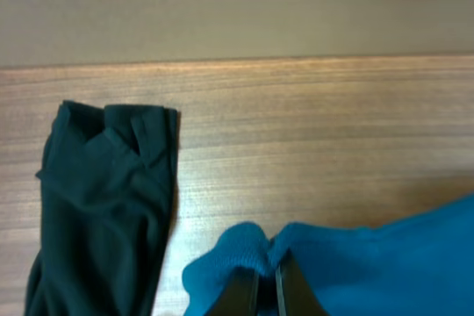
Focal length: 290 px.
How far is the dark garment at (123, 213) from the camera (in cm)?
25.4
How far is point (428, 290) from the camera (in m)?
0.25
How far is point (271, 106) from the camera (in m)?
0.31
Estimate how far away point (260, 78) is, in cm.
31.6
